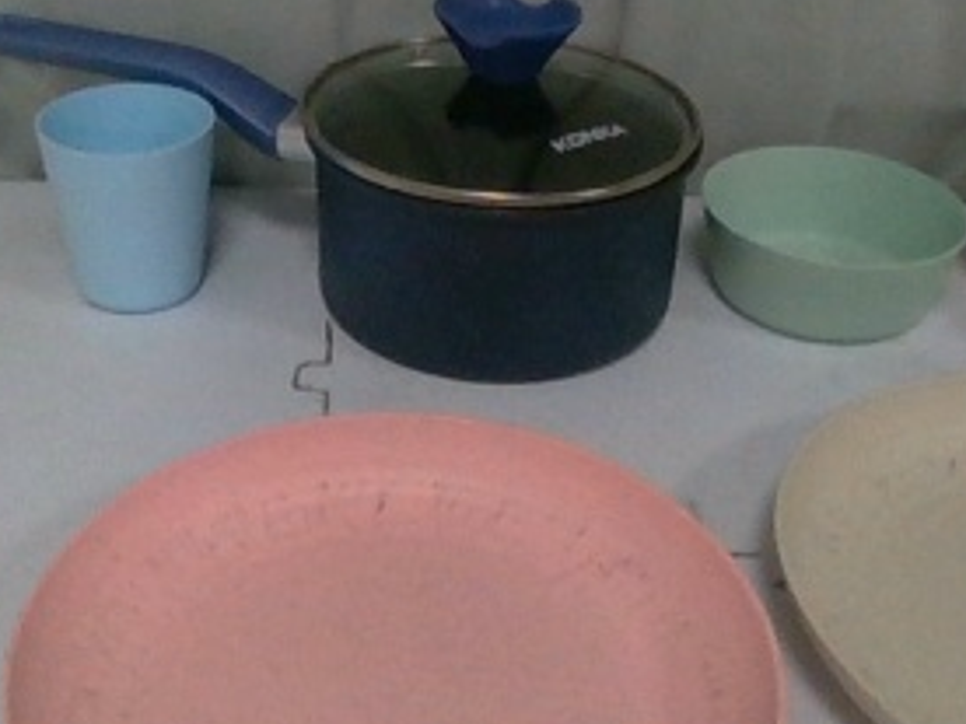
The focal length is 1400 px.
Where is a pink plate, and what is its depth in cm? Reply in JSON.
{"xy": [400, 701], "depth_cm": 42.8}
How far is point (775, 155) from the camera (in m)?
0.677
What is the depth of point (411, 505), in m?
0.501
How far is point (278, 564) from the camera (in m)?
0.477
